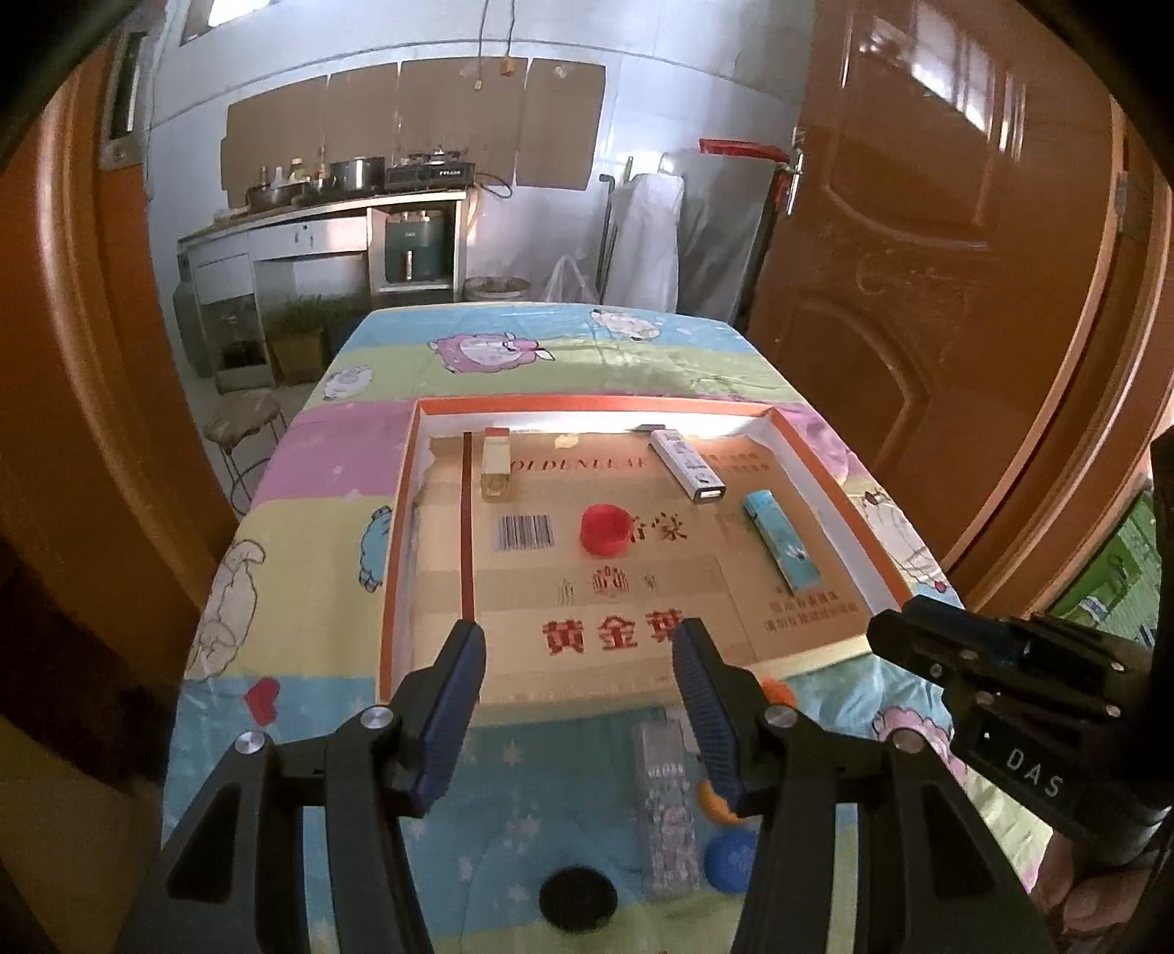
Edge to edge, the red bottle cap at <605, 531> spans 2.9 centimetres.
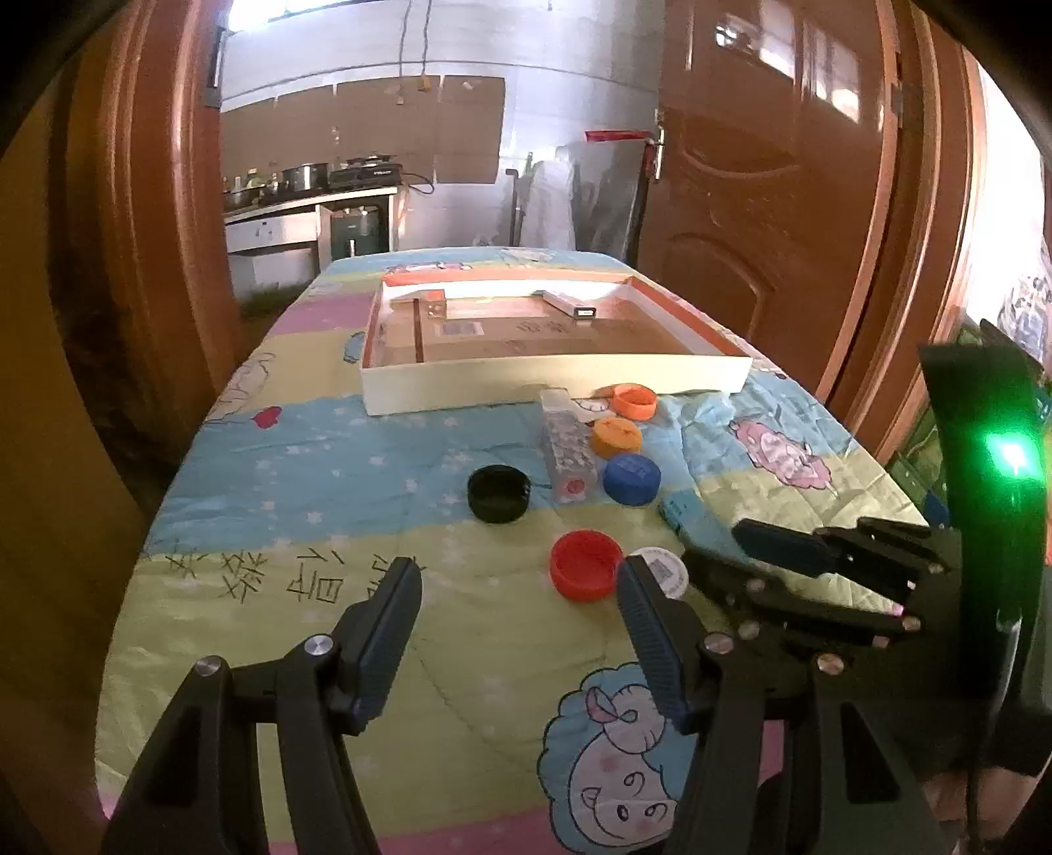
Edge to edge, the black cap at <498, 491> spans 2.9 centimetres.
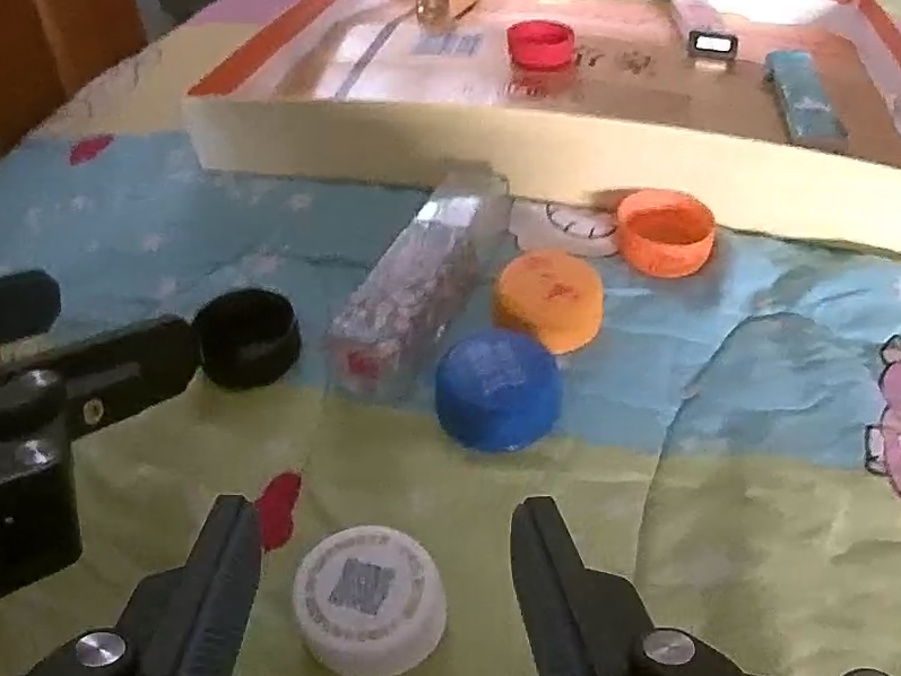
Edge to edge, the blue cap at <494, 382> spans 2.9 centimetres.
